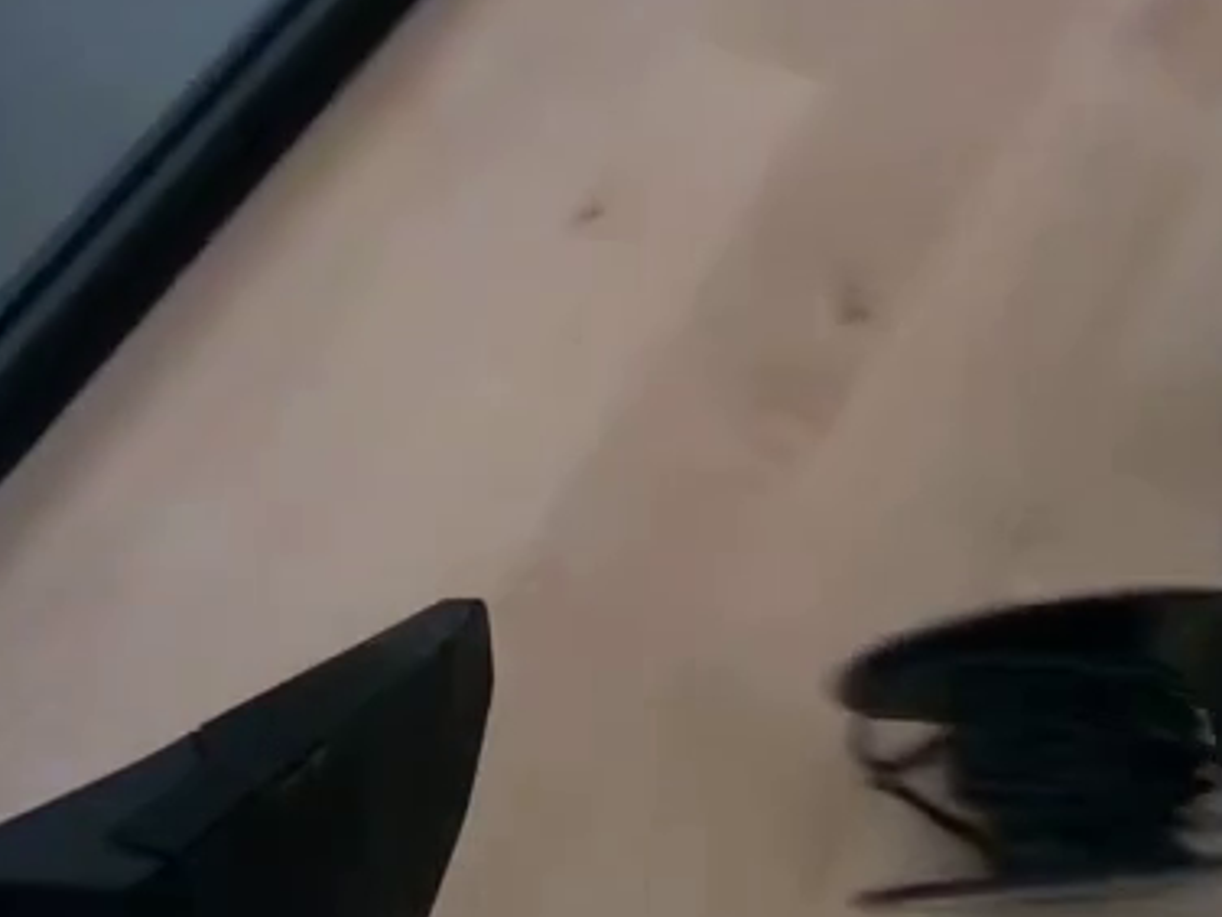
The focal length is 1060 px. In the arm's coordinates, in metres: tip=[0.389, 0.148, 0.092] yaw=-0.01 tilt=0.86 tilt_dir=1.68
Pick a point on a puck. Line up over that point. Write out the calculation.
Puck: pixel (1048, 730)
Spot straight below the gripper: (886, 823)
Error right in the picture ≈ 0.029 m
Error up in the picture ≈ 0.012 m
Picture right, in the arm's axes = (cos(yaw), sin(yaw)) = (cos(-0.01), sin(-0.01)) = (1.000, -0.010)
Picture up, in the arm's axes = (-sin(yaw), cos(yaw)) = (0.010, 1.000)
Move = error right × picture right + error up × picture up = 0.029 × (1.000, -0.010) + 0.012 × (0.010, 1.000) = (0.029, 0.012) m
Target = tip + move = (0.389, 0.148) + (0.029, 0.012) = (0.418, 0.160) m
Distance to move = √(0.029² + 0.012²) = 0.031 m
Already lined up (within 0.02 m)? 0.031 ≥ 0.02, so no
